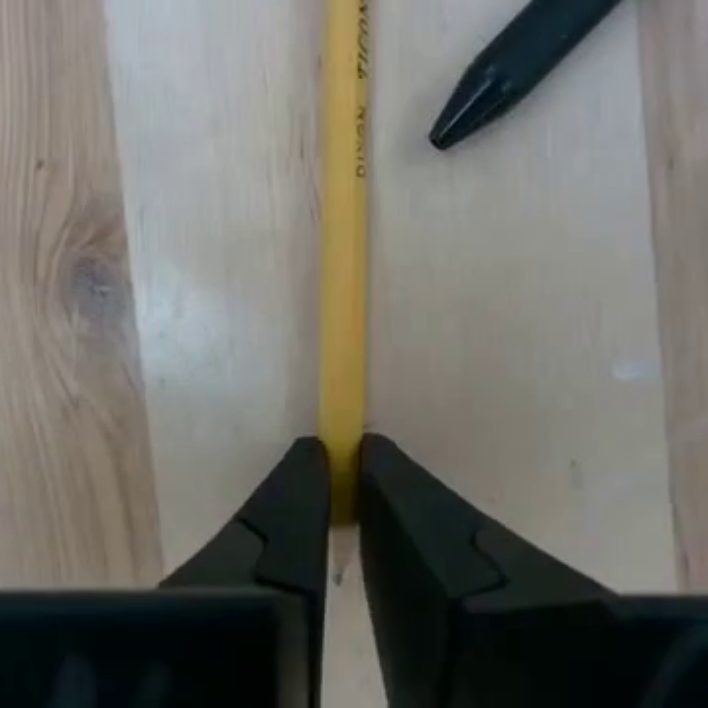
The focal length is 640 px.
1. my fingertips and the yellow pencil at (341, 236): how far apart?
1.7 inches
